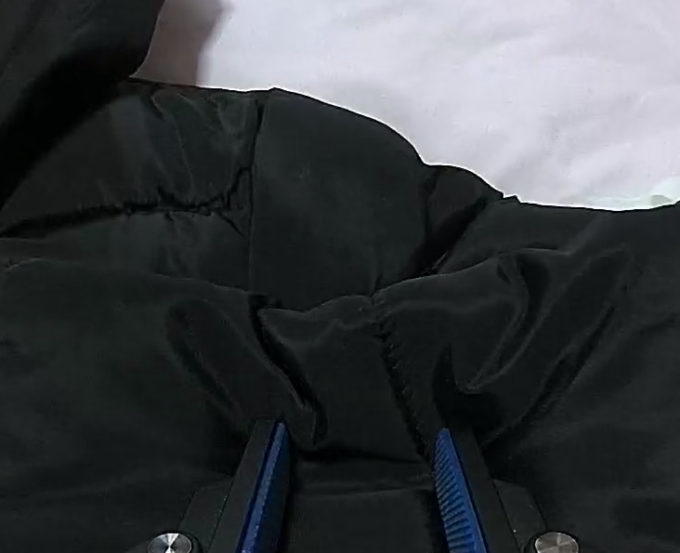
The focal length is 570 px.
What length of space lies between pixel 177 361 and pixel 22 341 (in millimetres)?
40

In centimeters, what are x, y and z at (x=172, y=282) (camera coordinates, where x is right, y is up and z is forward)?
(-3.7, -0.1, 12.4)

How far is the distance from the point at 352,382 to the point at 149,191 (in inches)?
2.91

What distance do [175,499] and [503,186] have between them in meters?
0.121

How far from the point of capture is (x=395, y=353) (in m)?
0.116

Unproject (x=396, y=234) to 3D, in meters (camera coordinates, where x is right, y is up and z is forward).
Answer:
(0.013, 0.010, 0.138)

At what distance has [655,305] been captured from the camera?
117mm

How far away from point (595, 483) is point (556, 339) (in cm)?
3.1

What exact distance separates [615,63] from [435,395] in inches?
6.30

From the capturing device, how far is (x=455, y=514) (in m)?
0.090

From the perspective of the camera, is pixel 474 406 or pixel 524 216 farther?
pixel 524 216

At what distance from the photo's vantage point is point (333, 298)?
0.132m

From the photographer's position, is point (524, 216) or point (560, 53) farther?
point (560, 53)

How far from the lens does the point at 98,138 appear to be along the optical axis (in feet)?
0.482

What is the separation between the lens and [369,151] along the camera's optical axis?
0.145 m

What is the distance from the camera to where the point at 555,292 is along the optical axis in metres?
0.116

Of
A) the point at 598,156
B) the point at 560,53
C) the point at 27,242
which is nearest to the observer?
the point at 27,242

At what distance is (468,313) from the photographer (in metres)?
0.116

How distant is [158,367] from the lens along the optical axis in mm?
116

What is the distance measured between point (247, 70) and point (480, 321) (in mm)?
140

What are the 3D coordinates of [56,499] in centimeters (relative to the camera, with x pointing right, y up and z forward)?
(-5.9, -4.5, 10.2)

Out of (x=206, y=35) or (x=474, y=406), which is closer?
(x=474, y=406)

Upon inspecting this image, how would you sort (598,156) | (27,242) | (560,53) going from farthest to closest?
1. (560,53)
2. (598,156)
3. (27,242)
